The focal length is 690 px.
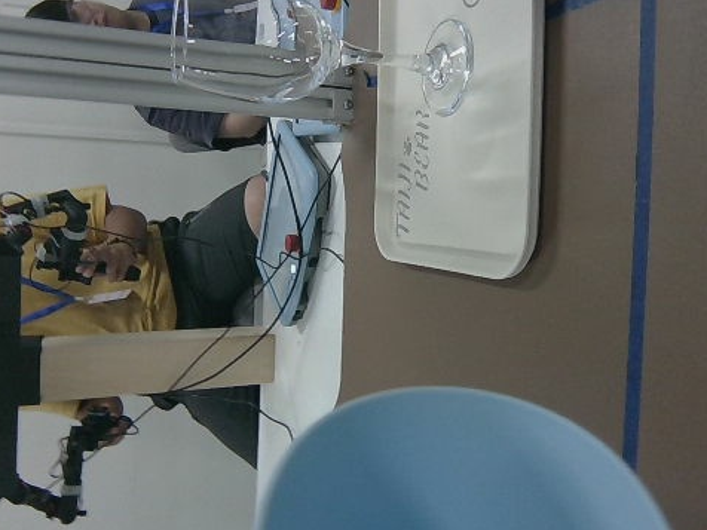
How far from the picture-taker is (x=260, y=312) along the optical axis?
1441 mm

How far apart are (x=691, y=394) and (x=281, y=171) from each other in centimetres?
92.1

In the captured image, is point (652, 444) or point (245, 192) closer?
point (652, 444)

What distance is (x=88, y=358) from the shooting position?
1.201m

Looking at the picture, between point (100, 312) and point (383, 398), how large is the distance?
1.524 meters

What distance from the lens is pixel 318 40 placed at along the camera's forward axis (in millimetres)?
451

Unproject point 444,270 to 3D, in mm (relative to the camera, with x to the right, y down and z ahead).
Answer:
(70, 5, 524)

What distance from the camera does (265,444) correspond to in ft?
4.499

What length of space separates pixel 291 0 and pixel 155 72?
214 mm

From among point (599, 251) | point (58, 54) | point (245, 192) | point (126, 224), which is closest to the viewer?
point (599, 251)

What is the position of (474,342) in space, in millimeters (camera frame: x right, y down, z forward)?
(86, 55, 488)

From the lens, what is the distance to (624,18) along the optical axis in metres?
0.349

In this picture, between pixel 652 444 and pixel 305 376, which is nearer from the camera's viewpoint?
pixel 652 444

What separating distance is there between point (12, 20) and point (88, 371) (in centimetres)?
76.8

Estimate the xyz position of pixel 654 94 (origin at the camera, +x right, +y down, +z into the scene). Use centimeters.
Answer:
(14.9, -8.5, 33.2)

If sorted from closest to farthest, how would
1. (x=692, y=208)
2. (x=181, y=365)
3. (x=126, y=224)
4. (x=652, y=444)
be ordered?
(x=692, y=208) < (x=652, y=444) < (x=181, y=365) < (x=126, y=224)

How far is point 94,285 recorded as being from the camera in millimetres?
1623

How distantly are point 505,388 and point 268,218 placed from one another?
83.9 centimetres

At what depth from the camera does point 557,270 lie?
1.325ft

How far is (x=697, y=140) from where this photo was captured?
12.21 inches

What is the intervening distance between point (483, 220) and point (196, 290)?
1.214 metres

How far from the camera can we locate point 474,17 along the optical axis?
47.6 centimetres
